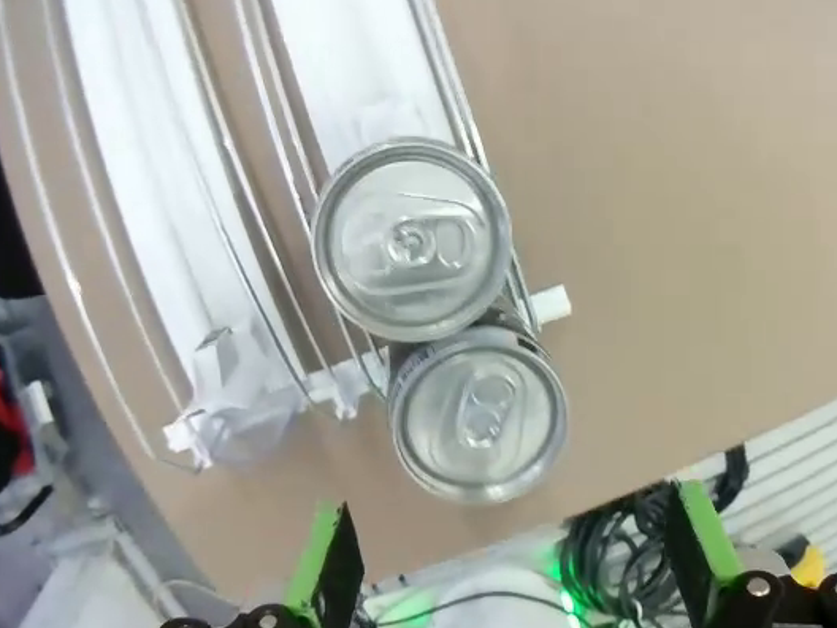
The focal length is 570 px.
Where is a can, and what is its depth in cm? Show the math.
Pixel: (411, 232)
Edges: (412, 138), (412, 341)
Size in pixels = 341 - 138 = 203 px
Real size: about 5.6 cm
Distance = focal length * real size / size in pixels = 570 * 5.6 / 203 = 15.7 cm
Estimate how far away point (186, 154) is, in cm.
25.4
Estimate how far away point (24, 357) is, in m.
1.08
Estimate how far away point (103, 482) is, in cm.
122.5
